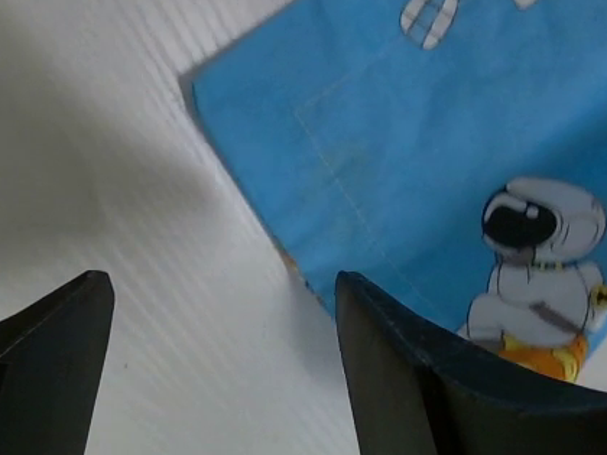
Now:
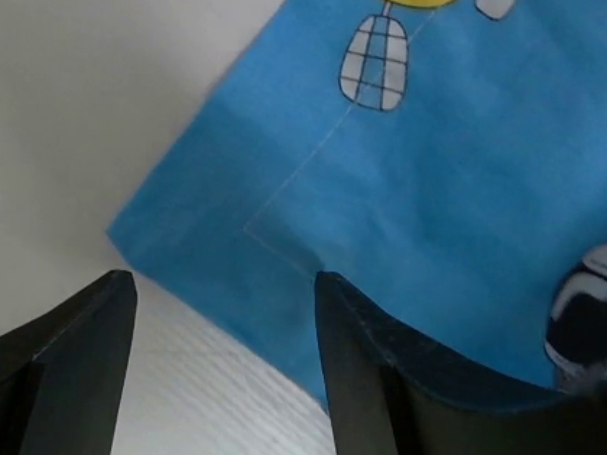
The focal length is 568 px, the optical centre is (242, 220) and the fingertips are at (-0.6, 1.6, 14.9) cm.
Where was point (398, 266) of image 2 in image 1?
[393, 170]
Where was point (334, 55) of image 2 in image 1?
out of view
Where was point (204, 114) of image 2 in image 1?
[300, 1]
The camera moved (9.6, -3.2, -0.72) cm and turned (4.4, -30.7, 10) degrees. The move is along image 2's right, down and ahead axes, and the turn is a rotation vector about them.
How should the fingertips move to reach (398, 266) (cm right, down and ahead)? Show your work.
Same point in image 1: (393, 170)
Lens distortion: small
Without the rotation = (393, 170) rotated by (-4.4, 30.7, -10) degrees = (803, 136)
Parallax in x = 803 - 398 = 405 px
Pixels from centre = 803 - 242 = 561 px
Depth = (focal length * move right - pixels from centre * move ahead) / parallax = (568 * 9.6 - 561 * (-0.72)) / 405 = (5452.8 - (-403.92)) / 405 = 5856.72 / 405 = 14.5 cm
Right of the camera = (x - centre x) * depth / focal length = (398 - 242) * 14.5 / 568 = 4.0 cm
Down from the camera = (y - centre y) * depth / focal length = (266 - 220) * 14.5 / 568 = 1.2 cm
Offset = (right, down, depth) - fingertips = (4.0, 1.2, 14.5) - (-0.6, 1.6, 14.9) = (4.6, -0.4, -0.4) cm
Between the fingers? maybe
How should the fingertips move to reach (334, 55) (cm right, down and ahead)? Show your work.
Same point in image 1: out of view, so can't triangulate
Depth ~ 13.4 cm
Right of the camera = (x - centre x) * depth / focal length = (334 - 242) * 13.4 / 568 = 2.2 cm
Down from the camera = (y - centre y) * depth / focal length = (55 - 220) * 13.4 / 568 = -3.9 cm
Offset = (right, down, depth) - fingertips = (2.2, -3.9, 13.4) - (-0.6, 1.6, 14.9) = (2.8, -5.5, -1.5) cm
Between the fingers? no
